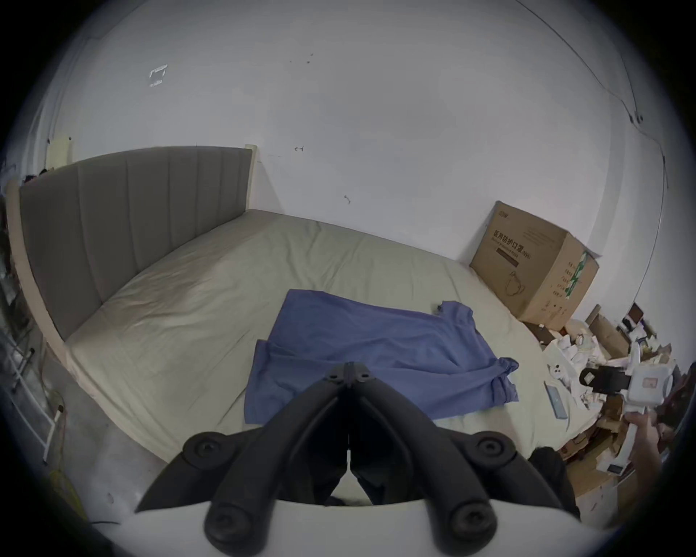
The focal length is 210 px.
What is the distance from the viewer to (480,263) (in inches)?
45.71

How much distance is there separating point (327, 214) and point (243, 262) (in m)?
0.674

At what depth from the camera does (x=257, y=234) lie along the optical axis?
80.0 centimetres

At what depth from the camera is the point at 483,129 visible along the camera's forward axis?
82.8cm

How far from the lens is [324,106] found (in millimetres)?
841

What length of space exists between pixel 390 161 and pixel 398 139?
5.22 inches

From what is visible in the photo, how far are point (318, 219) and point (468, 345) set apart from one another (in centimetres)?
100.4

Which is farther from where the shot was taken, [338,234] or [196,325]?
[338,234]

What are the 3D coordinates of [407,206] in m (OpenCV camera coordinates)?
(0.343, -0.422, 1.117)

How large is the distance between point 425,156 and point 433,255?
58.2 cm

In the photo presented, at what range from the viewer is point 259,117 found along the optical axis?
856mm

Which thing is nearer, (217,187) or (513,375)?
(513,375)

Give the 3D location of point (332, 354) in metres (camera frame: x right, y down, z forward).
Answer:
(-0.030, 0.150, 0.392)

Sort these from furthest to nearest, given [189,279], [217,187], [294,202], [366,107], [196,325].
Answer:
[294,202] → [366,107] → [217,187] → [189,279] → [196,325]

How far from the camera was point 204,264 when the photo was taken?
0.534 meters

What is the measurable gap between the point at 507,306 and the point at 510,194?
759 mm

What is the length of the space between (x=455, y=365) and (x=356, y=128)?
1.137 metres

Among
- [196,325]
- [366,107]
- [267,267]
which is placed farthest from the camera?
[366,107]

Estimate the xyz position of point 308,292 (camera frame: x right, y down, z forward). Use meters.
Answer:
(-0.104, 0.034, 0.540)

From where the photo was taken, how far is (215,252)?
0.608 m

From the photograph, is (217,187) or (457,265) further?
(457,265)

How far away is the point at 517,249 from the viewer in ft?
2.796

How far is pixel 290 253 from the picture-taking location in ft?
2.381
